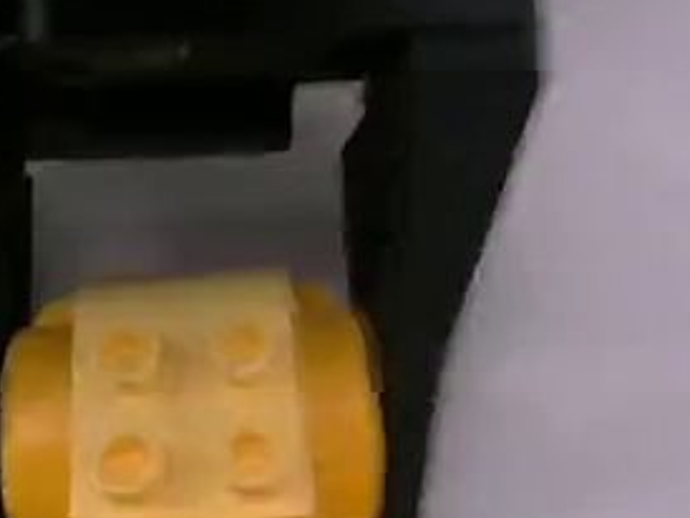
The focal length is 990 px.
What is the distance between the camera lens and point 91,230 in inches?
7.93

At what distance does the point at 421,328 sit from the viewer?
0.474ft

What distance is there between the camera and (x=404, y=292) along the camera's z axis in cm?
14.2

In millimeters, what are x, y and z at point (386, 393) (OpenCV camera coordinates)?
(6, 20, 148)

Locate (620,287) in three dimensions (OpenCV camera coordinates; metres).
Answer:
(0.055, 0.006, 0.204)

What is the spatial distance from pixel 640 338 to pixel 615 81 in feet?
0.224

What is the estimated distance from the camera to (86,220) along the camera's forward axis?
0.203m

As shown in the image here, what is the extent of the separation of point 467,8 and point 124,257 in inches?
3.69

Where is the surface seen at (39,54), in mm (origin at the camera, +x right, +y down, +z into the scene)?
(-41, -28, 132)

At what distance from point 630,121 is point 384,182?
0.341 feet

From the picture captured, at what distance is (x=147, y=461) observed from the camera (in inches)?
5.22

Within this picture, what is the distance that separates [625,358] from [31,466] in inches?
4.55

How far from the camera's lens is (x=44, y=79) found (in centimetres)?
14.8

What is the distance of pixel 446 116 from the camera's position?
0.446 ft

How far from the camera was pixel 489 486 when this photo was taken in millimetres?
177

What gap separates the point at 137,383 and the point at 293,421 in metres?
0.023

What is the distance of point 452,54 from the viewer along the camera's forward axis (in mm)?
135

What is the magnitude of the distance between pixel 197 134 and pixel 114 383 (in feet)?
0.193
